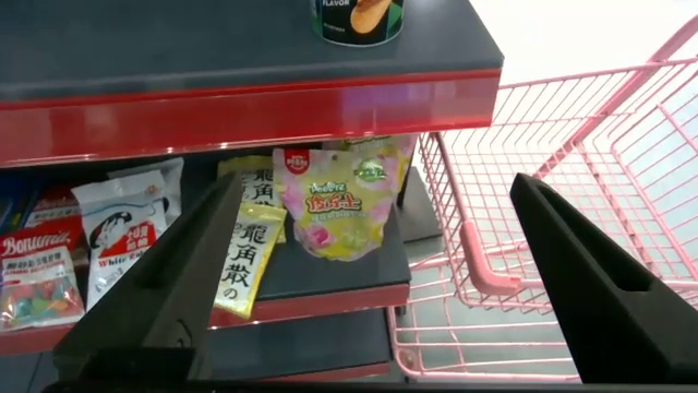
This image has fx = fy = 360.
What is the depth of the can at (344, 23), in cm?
24.7
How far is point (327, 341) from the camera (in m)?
0.88
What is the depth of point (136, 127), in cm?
23.1
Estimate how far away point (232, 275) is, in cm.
54.6
